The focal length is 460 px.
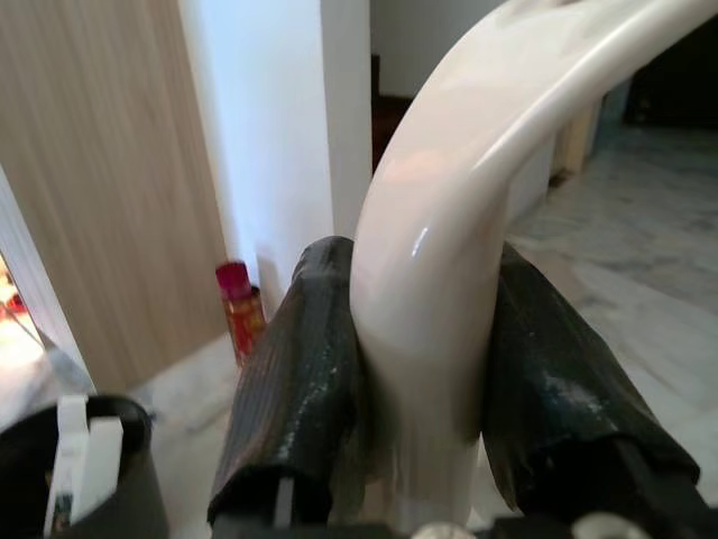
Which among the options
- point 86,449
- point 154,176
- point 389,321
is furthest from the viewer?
point 154,176

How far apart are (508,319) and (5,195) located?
1.17 metres

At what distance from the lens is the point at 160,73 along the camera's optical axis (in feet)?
3.48

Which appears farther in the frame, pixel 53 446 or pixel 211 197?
pixel 211 197

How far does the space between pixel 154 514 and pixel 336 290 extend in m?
0.91

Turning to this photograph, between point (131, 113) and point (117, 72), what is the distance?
3.49 inches

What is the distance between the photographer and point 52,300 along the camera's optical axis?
1.06 meters

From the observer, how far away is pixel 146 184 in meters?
1.11

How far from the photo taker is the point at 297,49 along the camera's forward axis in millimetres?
892

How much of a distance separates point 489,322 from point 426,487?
3.2 centimetres

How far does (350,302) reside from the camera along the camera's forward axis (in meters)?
0.07

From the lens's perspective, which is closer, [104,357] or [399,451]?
[399,451]

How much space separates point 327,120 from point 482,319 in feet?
2.96

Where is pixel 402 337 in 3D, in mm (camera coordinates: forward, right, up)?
(60, 6, -10)

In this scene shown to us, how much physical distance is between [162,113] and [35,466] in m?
0.78

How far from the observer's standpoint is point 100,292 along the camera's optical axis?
42.95 inches

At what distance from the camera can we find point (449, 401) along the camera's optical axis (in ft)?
0.22

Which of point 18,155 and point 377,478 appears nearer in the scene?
point 377,478

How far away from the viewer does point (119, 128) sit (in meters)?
1.03

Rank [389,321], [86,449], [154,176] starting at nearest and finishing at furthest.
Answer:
1. [389,321]
2. [86,449]
3. [154,176]

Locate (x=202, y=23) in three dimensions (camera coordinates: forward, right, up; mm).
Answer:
(1022, -355, 534)

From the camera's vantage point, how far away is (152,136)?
1085mm

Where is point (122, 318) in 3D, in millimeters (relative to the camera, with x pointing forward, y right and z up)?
(1153, -603, -146)
